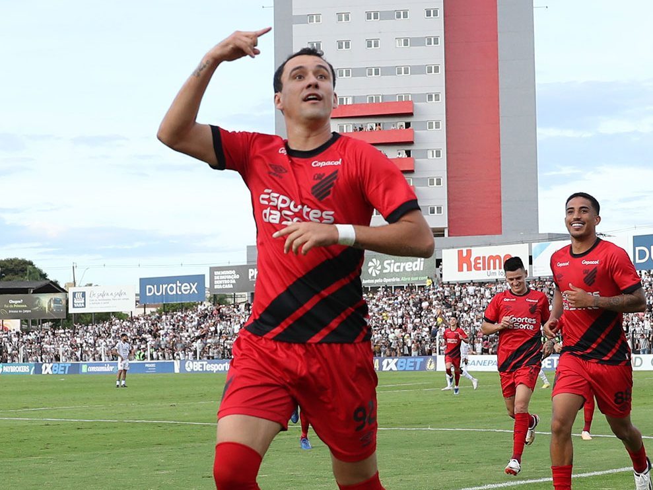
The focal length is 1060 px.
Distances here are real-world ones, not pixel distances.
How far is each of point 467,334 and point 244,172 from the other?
5201 centimetres

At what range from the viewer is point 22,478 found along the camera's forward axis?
12447 mm

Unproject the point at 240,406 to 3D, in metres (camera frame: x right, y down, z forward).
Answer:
(-0.43, 0.80, 5.26)

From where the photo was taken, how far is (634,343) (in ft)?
158

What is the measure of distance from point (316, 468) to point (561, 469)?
14.1 ft

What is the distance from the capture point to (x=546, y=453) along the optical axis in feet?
46.1

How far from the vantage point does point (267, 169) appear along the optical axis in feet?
18.1

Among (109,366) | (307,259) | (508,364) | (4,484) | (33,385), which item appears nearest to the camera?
(307,259)

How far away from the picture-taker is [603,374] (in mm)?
9659

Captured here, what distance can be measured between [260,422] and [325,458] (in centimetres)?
886

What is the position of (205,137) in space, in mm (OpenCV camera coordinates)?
(-627, -554, 5486)

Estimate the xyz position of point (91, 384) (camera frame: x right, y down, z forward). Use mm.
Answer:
(-10436, 6170, 47146)

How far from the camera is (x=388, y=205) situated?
513 centimetres

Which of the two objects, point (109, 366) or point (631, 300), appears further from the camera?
point (109, 366)

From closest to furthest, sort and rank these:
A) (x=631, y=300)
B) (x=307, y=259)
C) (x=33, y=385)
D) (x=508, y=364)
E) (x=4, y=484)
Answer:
1. (x=307, y=259)
2. (x=631, y=300)
3. (x=4, y=484)
4. (x=508, y=364)
5. (x=33, y=385)

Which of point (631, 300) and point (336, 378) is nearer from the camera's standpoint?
point (336, 378)

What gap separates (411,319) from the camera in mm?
63146

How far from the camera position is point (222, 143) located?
18.3 ft

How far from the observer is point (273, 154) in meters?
5.53

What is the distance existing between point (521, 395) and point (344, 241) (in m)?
9.39

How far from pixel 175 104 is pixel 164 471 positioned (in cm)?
819

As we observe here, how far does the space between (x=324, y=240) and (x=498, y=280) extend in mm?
64405

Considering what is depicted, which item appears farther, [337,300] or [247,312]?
[247,312]
